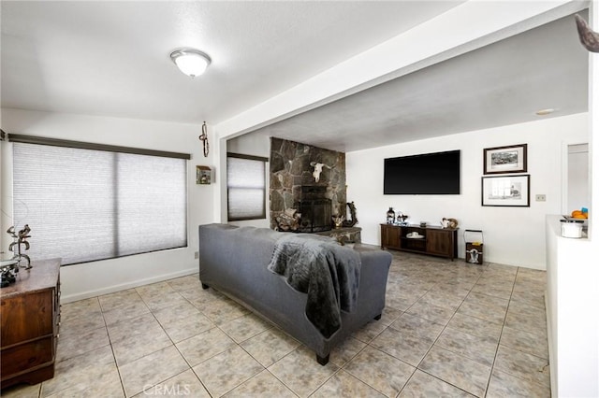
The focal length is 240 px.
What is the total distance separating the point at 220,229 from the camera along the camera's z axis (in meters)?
2.91

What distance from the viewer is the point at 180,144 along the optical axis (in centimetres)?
379

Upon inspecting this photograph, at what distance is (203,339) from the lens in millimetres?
2154

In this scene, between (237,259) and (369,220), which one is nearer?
(237,259)

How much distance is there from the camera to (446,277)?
3.69 m

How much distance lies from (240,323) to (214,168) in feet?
8.50

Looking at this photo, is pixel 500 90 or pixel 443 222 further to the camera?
pixel 443 222

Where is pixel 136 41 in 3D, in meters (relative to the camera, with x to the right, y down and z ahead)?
(-1.17, -1.13, 1.73)

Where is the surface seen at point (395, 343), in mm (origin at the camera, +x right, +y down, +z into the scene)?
(827, 1246, 2080)

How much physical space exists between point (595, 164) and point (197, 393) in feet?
8.17

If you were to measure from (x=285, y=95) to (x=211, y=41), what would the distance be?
1081 millimetres

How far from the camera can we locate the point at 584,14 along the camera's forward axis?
162 centimetres

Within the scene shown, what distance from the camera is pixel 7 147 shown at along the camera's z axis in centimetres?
259

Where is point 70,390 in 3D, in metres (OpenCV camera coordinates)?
(-1.53, 1.28, 1.61)

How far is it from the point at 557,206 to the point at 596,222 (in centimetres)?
392

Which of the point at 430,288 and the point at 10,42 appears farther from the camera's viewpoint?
the point at 430,288

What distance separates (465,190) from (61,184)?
6337mm

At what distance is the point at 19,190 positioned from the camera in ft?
8.64

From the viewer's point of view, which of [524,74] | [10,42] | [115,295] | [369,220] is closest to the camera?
[10,42]

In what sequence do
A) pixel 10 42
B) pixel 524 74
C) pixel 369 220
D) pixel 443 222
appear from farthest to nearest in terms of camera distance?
pixel 369 220, pixel 443 222, pixel 524 74, pixel 10 42

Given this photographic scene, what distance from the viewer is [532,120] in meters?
3.94

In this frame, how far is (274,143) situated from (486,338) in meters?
4.28

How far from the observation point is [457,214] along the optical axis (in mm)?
4805
